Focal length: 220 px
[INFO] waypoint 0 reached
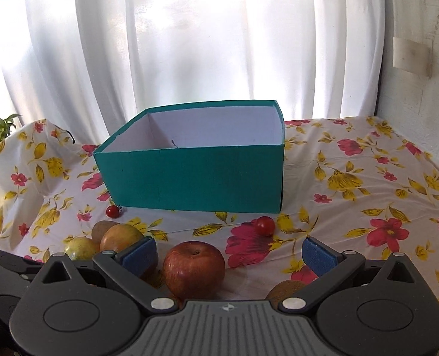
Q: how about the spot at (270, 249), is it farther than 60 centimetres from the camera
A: no
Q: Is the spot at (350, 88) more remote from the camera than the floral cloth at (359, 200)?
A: yes
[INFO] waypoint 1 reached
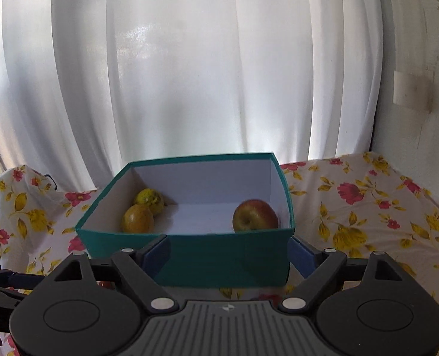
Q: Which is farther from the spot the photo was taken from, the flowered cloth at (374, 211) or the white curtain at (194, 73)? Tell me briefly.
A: The white curtain sits farther back.
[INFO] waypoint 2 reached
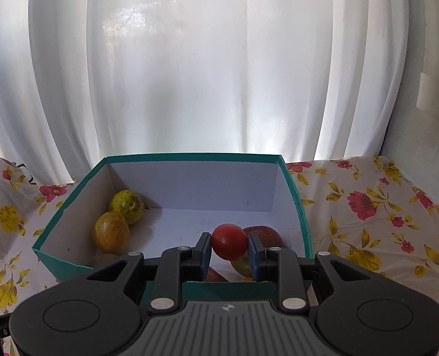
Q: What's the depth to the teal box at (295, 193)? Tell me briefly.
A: The teal box at (295, 193) sits about 24.5 centimetres away.
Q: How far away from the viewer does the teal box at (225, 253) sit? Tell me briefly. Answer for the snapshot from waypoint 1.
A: It's 24.3 centimetres away.
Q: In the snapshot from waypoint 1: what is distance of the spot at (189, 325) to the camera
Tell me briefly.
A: Estimated at 4.7 centimetres.
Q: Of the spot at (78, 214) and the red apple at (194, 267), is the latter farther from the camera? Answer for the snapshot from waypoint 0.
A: no
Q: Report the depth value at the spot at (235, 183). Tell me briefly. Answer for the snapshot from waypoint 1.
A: I'd say 43.5 centimetres.
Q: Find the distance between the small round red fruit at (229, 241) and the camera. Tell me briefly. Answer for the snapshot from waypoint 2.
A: I'd estimate 12.1 centimetres.
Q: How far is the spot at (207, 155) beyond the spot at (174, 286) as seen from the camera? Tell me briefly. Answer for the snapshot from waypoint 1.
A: Around 12.7 centimetres deeper.
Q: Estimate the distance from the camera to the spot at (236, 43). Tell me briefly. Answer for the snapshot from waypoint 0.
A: The spot at (236, 43) sits about 48.3 centimetres away.
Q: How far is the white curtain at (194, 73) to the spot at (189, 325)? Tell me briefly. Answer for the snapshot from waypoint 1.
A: Looks like 49.4 centimetres.
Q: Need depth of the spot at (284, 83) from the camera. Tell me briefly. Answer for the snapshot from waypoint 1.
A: About 47.5 centimetres.
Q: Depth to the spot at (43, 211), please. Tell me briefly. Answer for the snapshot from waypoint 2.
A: Roughly 38.8 centimetres.
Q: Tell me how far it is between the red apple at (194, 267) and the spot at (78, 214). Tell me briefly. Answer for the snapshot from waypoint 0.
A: I'd say 29.9 centimetres.
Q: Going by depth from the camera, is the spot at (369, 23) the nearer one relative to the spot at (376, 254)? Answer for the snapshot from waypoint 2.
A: no
